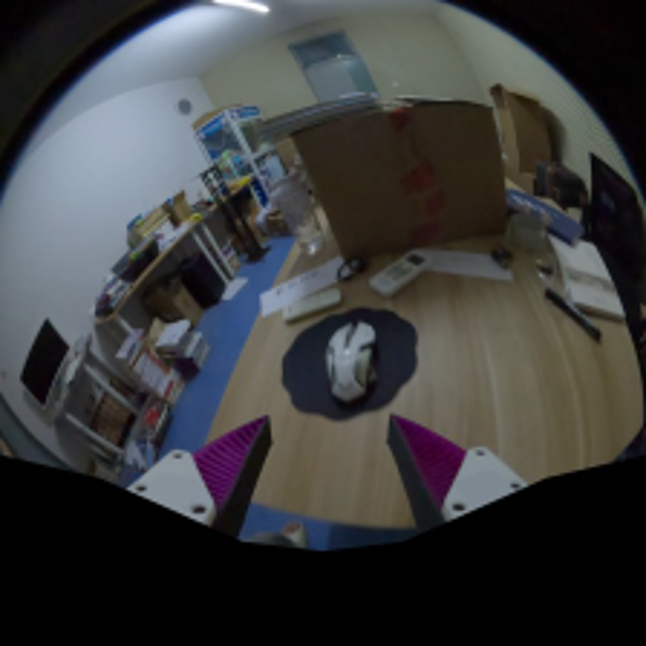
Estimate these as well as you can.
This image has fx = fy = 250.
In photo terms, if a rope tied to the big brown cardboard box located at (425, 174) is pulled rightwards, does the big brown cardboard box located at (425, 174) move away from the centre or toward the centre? Away from the centre.
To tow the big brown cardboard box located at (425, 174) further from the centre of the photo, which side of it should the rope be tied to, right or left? Right.
